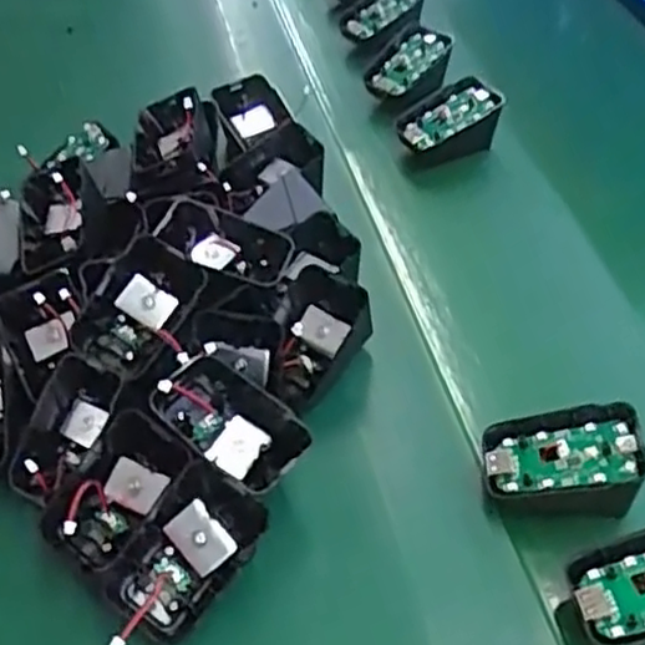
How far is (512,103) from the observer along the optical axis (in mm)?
601

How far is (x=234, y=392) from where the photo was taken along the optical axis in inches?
16.24

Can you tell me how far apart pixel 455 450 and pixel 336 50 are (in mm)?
441

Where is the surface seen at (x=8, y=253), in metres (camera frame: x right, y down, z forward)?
(-0.186, -0.041, 0.498)

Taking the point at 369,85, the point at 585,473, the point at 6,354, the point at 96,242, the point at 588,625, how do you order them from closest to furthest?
1. the point at 588,625
2. the point at 585,473
3. the point at 6,354
4. the point at 96,242
5. the point at 369,85

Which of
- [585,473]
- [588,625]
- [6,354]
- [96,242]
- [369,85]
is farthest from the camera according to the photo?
[369,85]

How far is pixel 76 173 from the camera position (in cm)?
47.6

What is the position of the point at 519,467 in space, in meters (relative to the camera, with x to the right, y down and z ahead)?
(0.091, 0.067, 0.391)

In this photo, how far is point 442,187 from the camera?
581 mm

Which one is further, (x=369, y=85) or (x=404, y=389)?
(x=369, y=85)

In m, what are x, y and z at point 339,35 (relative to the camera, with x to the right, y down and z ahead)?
(0.014, -0.248, 0.736)

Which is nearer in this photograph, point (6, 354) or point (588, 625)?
point (588, 625)

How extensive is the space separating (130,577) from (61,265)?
181 millimetres

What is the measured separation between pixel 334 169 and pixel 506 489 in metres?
0.238

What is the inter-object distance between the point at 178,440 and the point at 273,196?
177 mm

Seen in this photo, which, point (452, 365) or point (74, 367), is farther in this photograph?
point (452, 365)

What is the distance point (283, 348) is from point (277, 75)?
18.79 inches

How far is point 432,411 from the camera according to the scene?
17.26 inches

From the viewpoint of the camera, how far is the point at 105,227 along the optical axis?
48.3cm

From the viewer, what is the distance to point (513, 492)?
38.4cm

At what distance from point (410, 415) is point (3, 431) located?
20.4 centimetres

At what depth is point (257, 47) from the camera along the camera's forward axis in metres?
0.777

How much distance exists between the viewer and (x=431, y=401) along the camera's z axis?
441mm
